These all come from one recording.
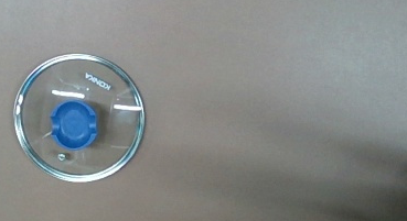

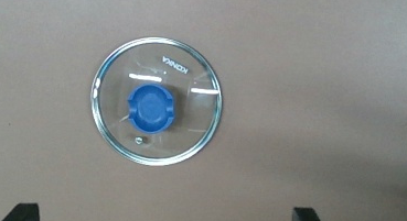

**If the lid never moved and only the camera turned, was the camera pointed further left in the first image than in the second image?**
no

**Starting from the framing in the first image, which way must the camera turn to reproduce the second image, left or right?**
left

